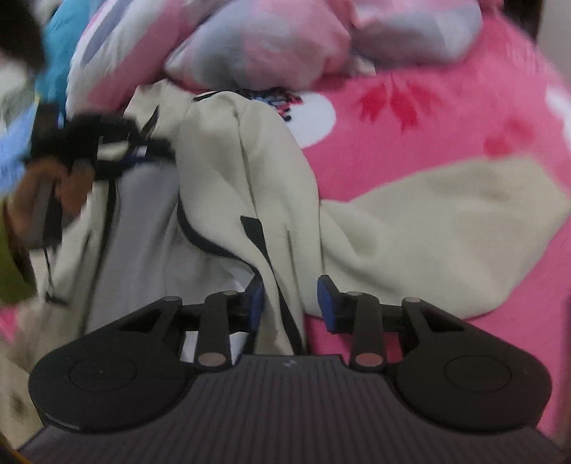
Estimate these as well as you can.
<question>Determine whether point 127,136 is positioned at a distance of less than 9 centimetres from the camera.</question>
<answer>nope</answer>
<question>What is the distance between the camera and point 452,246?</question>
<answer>17.2 centimetres</answer>
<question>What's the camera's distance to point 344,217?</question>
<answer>17.9 centimetres</answer>
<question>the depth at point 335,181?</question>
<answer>23.8 centimetres</answer>
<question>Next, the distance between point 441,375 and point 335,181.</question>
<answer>20.6 centimetres</answer>
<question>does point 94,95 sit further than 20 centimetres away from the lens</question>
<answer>yep</answer>
